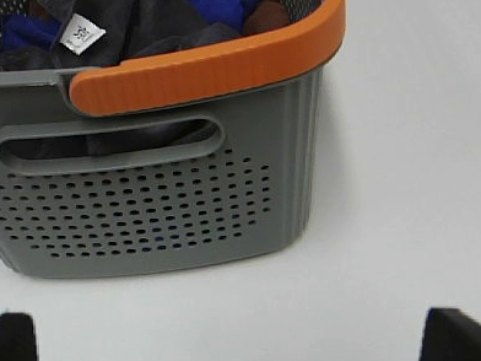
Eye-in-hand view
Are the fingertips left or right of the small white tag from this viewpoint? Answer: Right.
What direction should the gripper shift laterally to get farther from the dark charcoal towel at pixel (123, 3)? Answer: Right.
